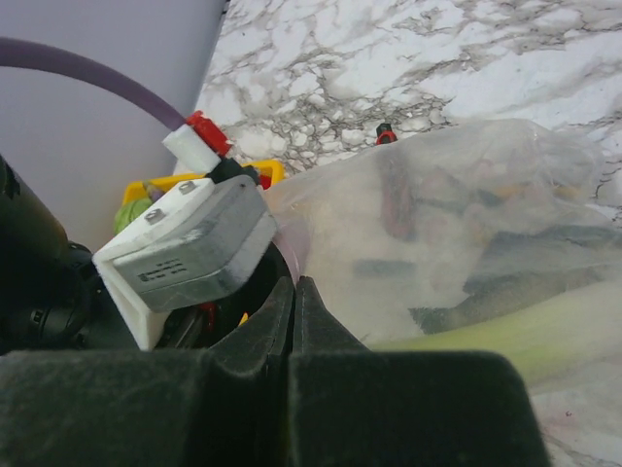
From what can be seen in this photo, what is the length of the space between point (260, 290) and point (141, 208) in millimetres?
532

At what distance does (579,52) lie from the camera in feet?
1.318

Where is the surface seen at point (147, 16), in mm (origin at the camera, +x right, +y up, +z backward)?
(-314, 414, -712)

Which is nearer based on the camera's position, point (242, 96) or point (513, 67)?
point (513, 67)

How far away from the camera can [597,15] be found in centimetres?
40.1

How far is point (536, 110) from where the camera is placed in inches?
16.19

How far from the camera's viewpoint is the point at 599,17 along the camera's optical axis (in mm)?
400

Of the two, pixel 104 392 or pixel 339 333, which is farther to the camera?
pixel 339 333

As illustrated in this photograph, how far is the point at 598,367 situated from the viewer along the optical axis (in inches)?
12.92

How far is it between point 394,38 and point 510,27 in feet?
0.502

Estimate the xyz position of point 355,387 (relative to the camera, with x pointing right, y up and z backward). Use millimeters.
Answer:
(4, -13, -32)

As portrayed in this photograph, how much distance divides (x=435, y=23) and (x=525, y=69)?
5.67 inches

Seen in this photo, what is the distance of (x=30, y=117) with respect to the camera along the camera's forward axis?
0.592m

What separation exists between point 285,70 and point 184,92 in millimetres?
273

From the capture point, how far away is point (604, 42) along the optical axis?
39.1 cm

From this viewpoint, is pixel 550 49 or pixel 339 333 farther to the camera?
pixel 550 49

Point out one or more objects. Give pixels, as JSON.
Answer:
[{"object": "zip-top bag", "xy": [466, 223]}]

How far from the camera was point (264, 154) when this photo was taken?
2.040ft
